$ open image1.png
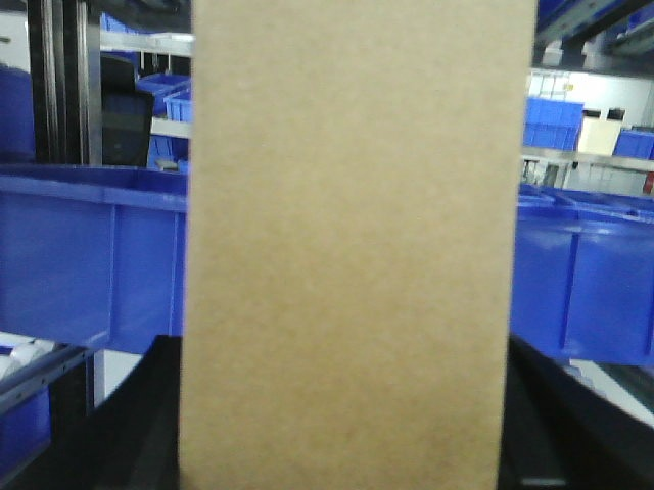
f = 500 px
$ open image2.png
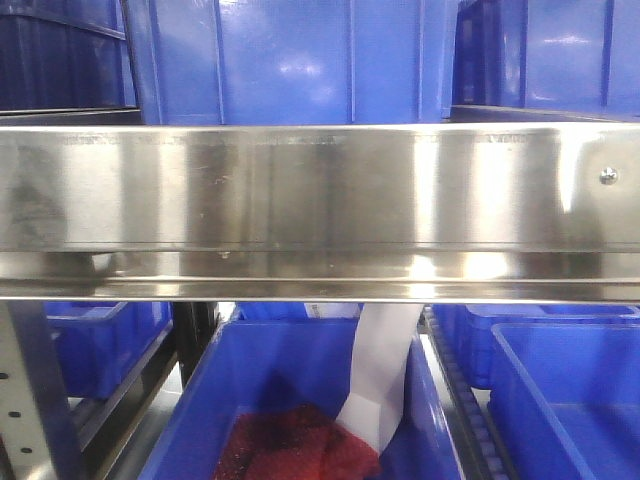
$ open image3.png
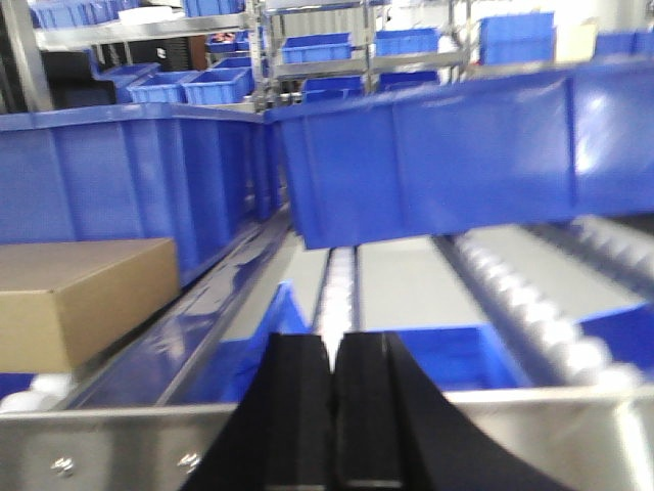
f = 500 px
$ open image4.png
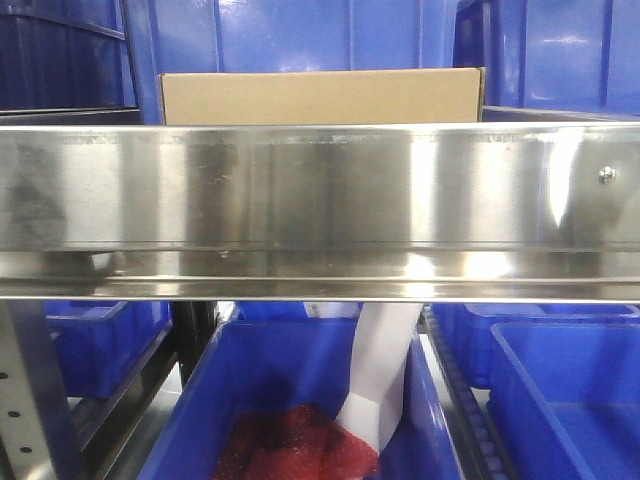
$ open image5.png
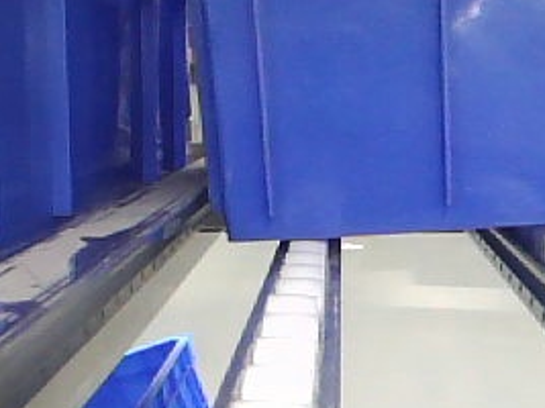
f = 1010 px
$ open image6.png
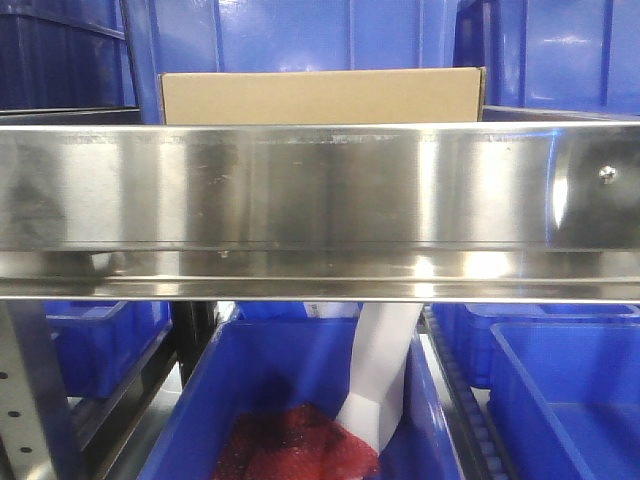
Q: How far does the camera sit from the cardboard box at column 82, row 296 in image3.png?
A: 0.321m
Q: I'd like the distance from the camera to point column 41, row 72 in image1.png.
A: 0.915m
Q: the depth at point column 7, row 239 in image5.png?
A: 0.463m
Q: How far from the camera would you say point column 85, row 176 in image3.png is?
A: 0.442m
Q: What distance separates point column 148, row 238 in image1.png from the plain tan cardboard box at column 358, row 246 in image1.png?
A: 0.461m
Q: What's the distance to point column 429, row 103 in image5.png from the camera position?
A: 0.540m
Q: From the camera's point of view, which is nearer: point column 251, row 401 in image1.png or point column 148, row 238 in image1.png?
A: Point column 251, row 401 in image1.png
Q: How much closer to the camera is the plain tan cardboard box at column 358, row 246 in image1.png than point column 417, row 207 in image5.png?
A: 0.477m
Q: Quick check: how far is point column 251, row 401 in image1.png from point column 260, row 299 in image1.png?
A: 0.017m
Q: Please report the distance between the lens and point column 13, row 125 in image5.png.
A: 0.465m
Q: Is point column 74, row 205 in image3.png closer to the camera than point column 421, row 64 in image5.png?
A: Yes
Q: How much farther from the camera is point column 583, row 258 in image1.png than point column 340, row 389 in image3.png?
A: 0.496m
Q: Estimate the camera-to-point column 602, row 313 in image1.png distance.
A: 0.599m
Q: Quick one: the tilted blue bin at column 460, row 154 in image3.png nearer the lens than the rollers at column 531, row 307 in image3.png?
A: No
